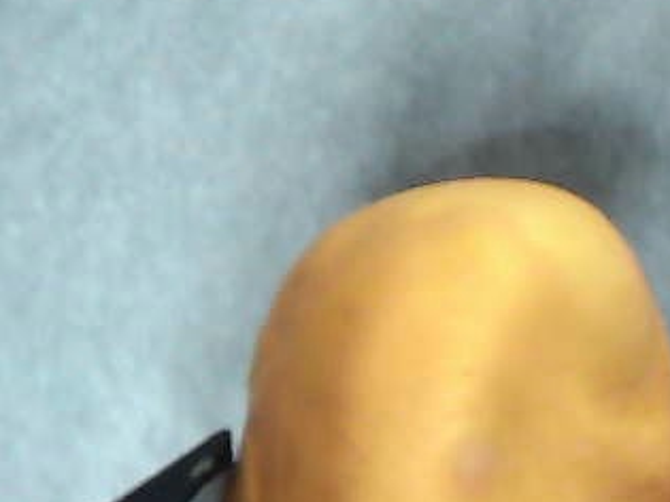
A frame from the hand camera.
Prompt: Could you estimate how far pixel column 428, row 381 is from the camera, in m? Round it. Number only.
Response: 0.09

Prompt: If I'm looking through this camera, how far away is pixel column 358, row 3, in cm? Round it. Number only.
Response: 15

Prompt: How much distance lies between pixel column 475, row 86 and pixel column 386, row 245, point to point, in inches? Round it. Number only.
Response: 2

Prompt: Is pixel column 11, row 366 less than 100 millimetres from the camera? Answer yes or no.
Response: no

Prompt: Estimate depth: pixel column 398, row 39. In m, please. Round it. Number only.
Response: 0.15

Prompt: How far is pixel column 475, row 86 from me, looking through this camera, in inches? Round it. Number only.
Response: 6

